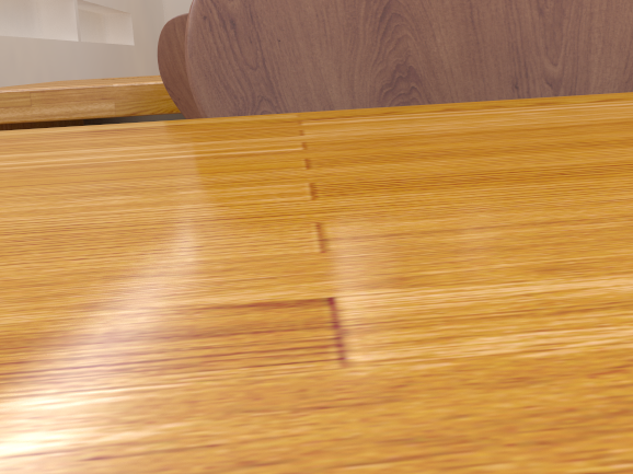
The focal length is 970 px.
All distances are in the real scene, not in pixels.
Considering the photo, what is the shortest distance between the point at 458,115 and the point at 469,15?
0.84ft

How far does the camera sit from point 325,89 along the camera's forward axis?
1.96 ft

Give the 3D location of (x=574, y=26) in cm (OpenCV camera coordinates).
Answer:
(16, -13, 60)

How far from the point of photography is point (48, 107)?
57.6 inches

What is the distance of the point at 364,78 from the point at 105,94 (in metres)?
0.93

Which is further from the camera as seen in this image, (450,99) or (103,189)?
(450,99)

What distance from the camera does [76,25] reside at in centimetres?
600

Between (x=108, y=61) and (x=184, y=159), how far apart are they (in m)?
6.97

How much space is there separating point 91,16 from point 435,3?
7387 mm

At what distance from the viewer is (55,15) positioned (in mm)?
5986

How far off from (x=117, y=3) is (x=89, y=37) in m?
0.34

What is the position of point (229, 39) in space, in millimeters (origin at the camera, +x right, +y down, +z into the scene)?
(-52, -119, 588)

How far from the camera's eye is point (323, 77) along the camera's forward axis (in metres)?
0.60

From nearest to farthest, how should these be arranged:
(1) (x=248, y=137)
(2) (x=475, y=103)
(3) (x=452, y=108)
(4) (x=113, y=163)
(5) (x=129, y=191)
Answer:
(5) (x=129, y=191)
(4) (x=113, y=163)
(1) (x=248, y=137)
(3) (x=452, y=108)
(2) (x=475, y=103)

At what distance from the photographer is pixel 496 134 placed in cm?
28

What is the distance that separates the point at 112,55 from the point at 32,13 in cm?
129

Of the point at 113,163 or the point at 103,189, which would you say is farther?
the point at 113,163

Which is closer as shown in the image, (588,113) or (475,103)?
(588,113)

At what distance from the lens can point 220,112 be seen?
59cm

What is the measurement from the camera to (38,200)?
201 mm

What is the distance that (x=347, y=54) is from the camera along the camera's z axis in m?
0.60

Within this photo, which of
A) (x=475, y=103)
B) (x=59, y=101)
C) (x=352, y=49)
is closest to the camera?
(x=475, y=103)

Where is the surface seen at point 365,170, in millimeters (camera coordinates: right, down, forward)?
(11, -15, 216)
